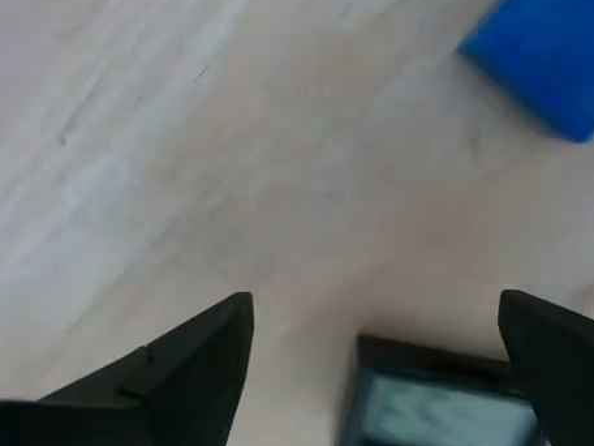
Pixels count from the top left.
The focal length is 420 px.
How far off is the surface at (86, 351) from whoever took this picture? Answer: roughly 143 millimetres
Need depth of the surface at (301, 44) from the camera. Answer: roughly 104 millimetres
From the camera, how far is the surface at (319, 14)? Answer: roughly 101 millimetres
